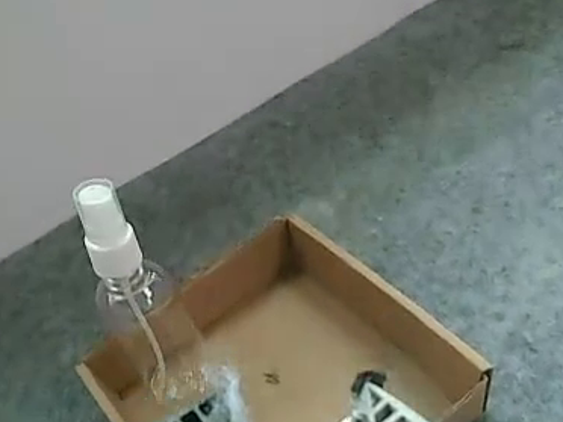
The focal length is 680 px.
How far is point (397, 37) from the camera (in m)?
0.560
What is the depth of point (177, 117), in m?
0.507
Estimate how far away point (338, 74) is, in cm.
54.4
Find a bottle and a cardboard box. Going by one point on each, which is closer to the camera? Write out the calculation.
Bottle: pixel (139, 306), depth ≈ 32.5 cm
Cardboard box: pixel (301, 316), depth ≈ 40.0 cm
Comparison: 32.5 < 40.0
Closer: bottle
